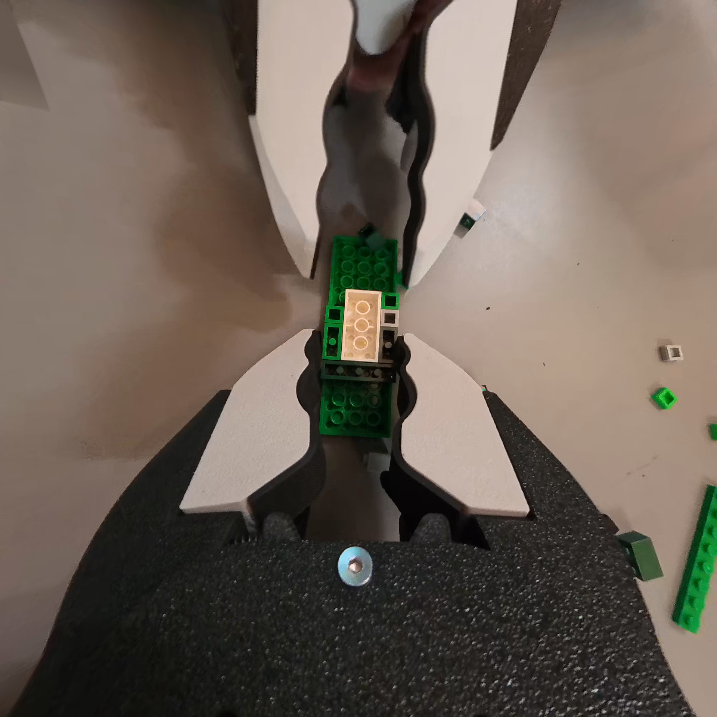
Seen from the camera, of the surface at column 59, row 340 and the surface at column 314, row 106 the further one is the surface at column 59, row 340.
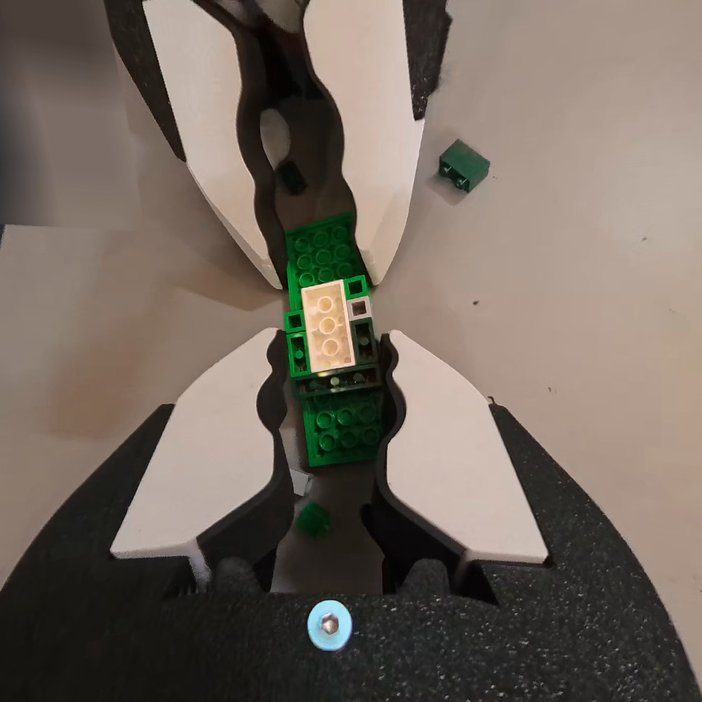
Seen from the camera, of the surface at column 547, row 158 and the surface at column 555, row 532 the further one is the surface at column 547, row 158.
